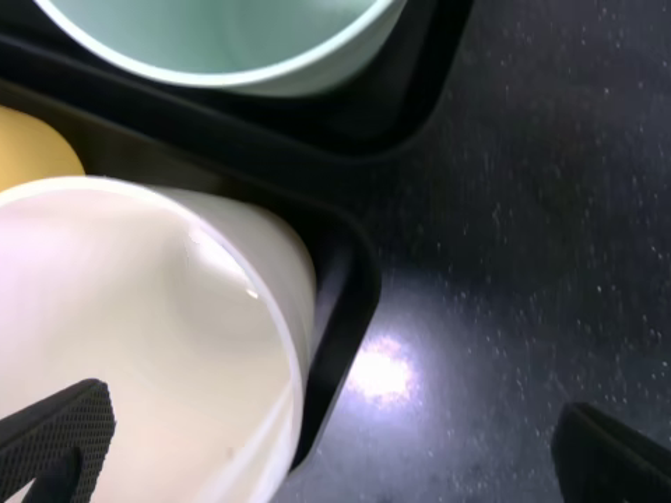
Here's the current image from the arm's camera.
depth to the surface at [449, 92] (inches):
6
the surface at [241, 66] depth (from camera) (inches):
6
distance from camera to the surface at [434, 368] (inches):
7
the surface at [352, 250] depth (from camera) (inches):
7
